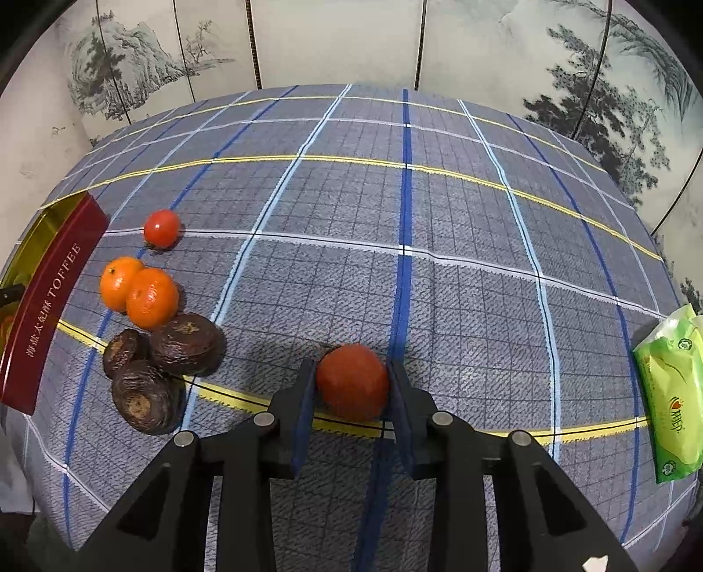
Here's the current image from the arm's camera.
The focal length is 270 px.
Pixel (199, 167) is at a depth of 24 cm.
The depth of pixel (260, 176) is 22 cm.
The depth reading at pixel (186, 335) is 11 cm.
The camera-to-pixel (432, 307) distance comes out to 15 cm.
